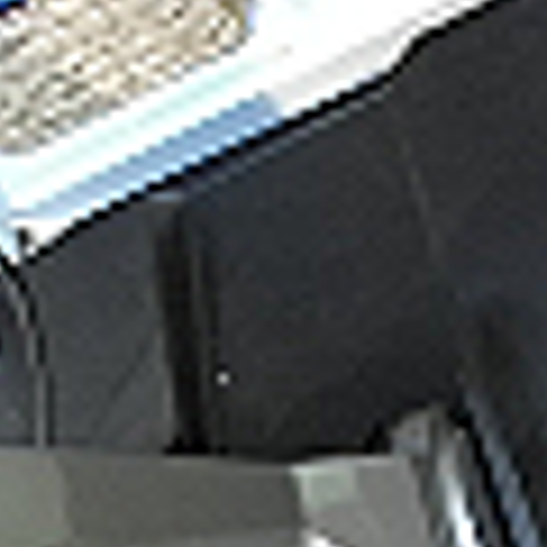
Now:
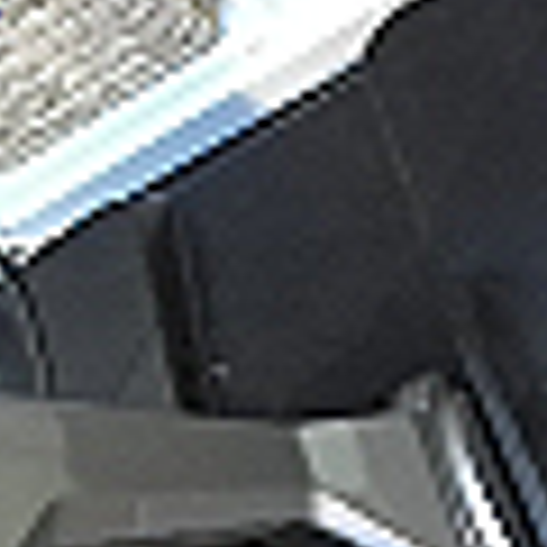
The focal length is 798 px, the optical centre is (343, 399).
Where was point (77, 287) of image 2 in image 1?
[81, 285]
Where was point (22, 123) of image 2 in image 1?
[48, 105]
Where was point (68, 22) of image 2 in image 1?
[94, 13]
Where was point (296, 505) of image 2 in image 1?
out of view
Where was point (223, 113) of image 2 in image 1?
[245, 114]
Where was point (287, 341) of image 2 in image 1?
[290, 356]
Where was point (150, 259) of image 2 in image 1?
[159, 261]
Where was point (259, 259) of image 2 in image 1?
[269, 270]
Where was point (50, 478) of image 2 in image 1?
[45, 524]
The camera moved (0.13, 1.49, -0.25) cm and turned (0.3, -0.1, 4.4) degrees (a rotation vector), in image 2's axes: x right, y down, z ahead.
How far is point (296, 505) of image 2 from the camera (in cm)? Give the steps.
Same point in image 1: out of view, so can't triangulate
Depth ≈ 25.3 cm
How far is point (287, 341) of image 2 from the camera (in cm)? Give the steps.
Same point in image 1: (290, 356)
Lens distortion: small
With the camera's turn undone = (290, 356) rotated by (-0.3, 0.1, -4.4) degrees = (288, 364)
Parallax in y = 364 - 341 = 23 px
Pixels from centre = 364 - 399 = -35 px
Depth = (focal length · move down - pixels from centre · move ahead) / parallax = (798 · 1.49 - (-35) · (-0.25)) / 23 = (1189.02 - 8.75) / 23 = 1180.27 / 23 = 51.3 cm
